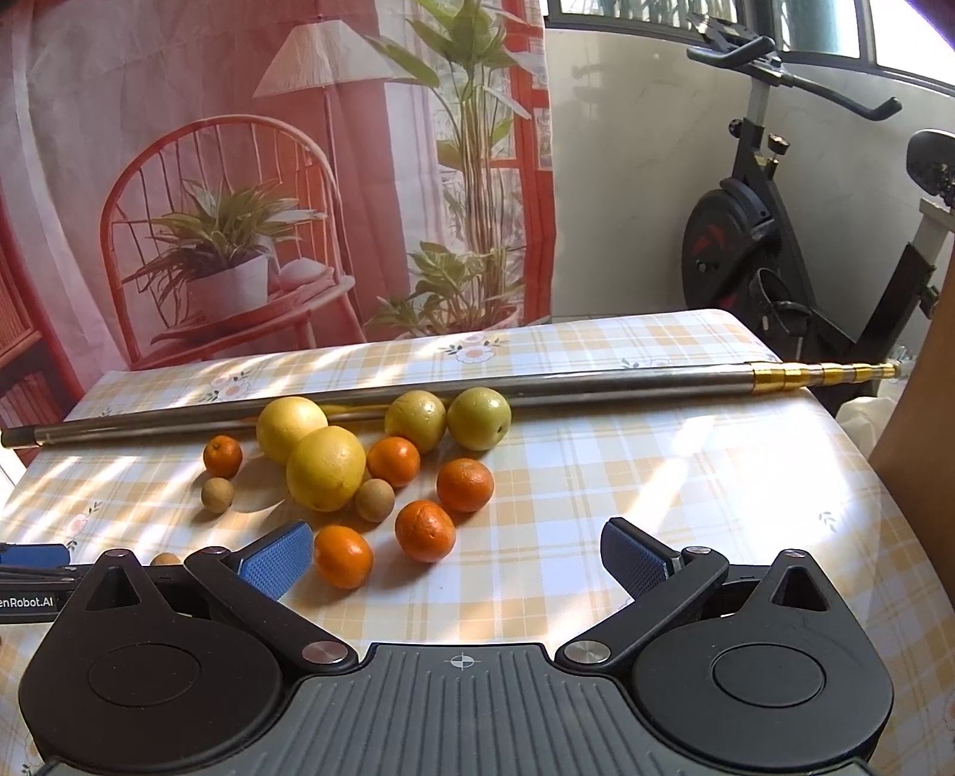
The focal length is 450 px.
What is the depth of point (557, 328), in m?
0.484
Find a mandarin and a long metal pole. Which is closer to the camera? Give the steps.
Mandarin: at (425, 537), depth ~ 24.8 cm
Long metal pole: at (601, 386), depth ~ 34.8 cm
Compare the depths: 24.8 < 34.8
Answer: mandarin
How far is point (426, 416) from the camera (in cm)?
31.7
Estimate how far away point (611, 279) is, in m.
1.345
